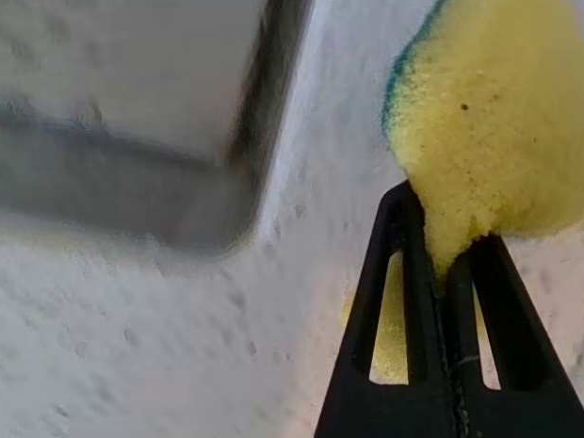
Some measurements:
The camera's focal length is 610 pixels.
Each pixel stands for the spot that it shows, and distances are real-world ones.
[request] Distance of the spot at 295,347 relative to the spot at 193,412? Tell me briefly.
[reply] Approximately 33 millimetres.
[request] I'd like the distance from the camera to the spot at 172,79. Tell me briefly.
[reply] About 180 millimetres.
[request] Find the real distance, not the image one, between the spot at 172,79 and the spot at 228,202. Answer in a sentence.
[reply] They're about 39 millimetres apart.
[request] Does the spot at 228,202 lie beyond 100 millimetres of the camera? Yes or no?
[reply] yes
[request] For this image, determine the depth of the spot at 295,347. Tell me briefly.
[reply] 174 millimetres, roughly.
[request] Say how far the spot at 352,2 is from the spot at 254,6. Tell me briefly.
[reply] Just about 29 millimetres.
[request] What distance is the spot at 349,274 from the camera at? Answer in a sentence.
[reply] It's 174 millimetres away.
